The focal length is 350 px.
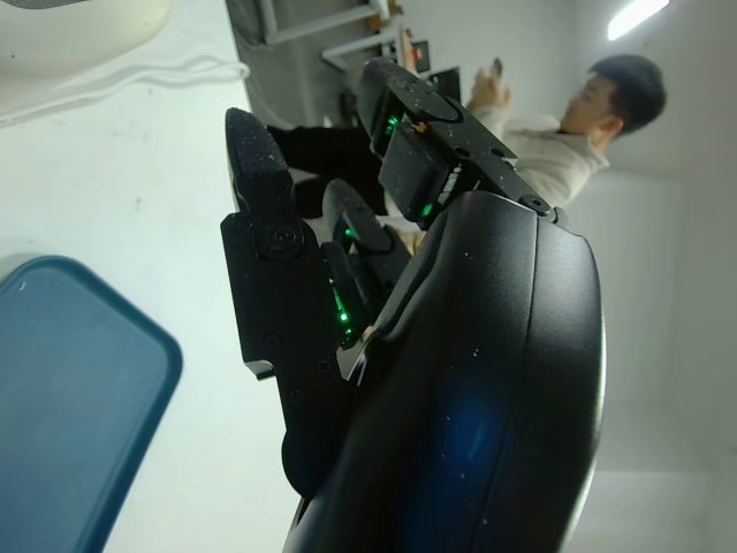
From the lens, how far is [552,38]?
2.530m

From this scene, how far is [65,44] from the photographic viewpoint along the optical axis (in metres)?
0.095

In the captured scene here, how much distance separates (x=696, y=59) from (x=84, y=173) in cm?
351.8

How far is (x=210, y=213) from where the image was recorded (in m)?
0.414

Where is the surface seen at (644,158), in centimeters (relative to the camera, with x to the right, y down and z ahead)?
(232.7, -90.4, 275.6)

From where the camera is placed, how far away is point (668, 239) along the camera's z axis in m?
2.707

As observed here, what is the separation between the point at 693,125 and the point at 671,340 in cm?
166.0

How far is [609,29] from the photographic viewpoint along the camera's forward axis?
2435 millimetres

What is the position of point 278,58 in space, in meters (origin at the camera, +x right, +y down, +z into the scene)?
(-0.489, -1.333, 2.168)

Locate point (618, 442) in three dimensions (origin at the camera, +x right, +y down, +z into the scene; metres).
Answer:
(2.202, 1.444, 2.855)

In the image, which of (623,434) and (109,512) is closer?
(109,512)

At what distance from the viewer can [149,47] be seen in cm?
34.6

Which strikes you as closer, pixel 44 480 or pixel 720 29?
pixel 44 480

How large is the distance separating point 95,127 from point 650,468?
3.943 m

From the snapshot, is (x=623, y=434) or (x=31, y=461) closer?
(x=31, y=461)

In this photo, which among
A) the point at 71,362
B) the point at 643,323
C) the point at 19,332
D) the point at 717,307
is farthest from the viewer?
the point at 643,323

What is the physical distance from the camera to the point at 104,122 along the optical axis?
0.291 m

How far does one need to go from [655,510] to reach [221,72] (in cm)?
396.2

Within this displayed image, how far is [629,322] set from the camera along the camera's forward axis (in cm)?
283.9

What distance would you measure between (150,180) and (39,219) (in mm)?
111

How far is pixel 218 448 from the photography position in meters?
0.399

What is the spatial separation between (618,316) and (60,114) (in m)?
3.570

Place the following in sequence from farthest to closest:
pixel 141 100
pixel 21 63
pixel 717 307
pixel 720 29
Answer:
1. pixel 717 307
2. pixel 720 29
3. pixel 141 100
4. pixel 21 63
